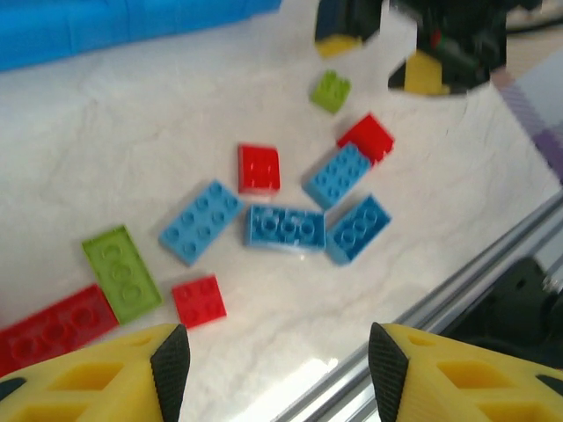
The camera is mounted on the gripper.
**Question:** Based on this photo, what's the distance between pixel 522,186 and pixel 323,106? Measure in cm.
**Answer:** 27.8 centimetres

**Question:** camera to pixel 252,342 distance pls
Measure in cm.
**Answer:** 26.1 centimetres

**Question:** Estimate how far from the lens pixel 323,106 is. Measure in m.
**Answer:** 0.351 metres

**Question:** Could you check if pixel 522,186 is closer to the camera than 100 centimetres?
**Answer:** yes

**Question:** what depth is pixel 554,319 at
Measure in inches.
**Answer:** 10.5 inches

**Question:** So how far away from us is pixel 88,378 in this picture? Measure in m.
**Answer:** 0.069 metres

